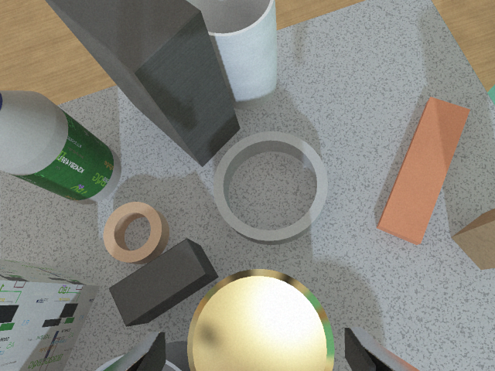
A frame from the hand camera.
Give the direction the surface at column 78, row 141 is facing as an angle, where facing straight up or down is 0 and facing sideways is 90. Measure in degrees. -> Around 90 deg.
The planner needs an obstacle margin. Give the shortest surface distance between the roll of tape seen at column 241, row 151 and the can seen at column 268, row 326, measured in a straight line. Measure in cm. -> Around 3 centimetres.
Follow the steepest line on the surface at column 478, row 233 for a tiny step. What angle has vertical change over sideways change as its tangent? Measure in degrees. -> Around 90 deg.
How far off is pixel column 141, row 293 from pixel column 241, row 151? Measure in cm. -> Around 14 centimetres.
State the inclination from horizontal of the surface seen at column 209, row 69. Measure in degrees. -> Around 90 deg.
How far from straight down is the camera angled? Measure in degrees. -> Around 19 deg.
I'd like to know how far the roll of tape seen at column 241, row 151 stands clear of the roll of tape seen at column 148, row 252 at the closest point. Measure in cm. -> Around 5 centimetres.
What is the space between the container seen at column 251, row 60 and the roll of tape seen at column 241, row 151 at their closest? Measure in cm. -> Around 4 centimetres.
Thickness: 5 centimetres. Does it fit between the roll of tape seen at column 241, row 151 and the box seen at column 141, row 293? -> Nope.
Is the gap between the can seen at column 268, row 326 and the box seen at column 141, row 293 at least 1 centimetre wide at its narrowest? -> Yep.
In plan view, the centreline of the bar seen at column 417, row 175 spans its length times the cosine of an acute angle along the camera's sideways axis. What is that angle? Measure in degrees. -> Around 64 deg.
